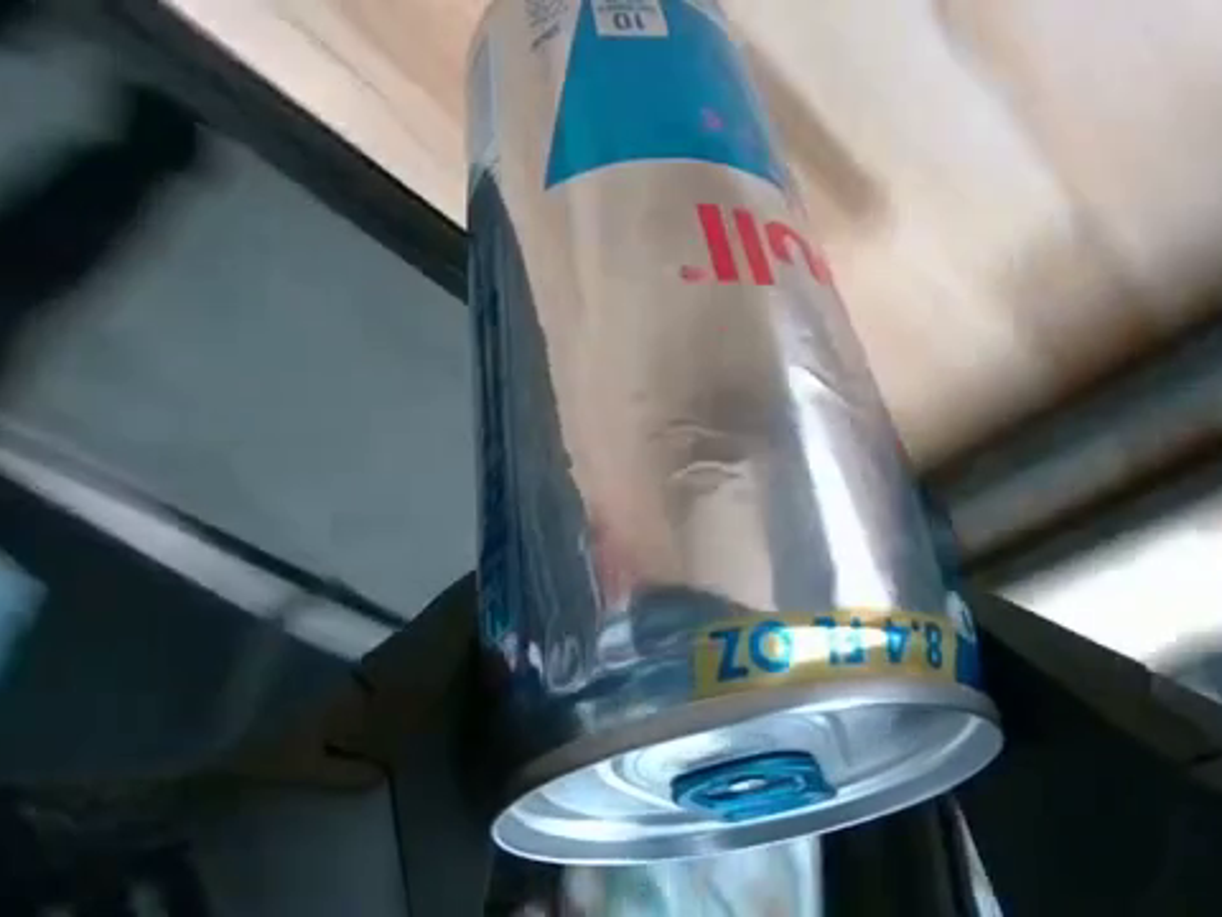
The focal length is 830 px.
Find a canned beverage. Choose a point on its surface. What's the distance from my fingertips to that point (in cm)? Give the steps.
Where the fingertips would meet: at (742, 598), depth ≈ 10.9 cm
Canned beverage: at (729, 635), depth ≈ 6.9 cm
Forward = object depth - fingertip depth = 6.9 - 10.9 = -4.0 cm
Right of the fingertips ≈ -0.5 cm
Down from the fingertips ≈ -0.4 cm
Distance = √(forward² + right² + down²) = √((-4.0)² + (-0.5)² + (-0.4)²) = 4.1 cm
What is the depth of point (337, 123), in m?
0.23
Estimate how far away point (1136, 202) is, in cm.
22.8
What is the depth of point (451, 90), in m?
0.22
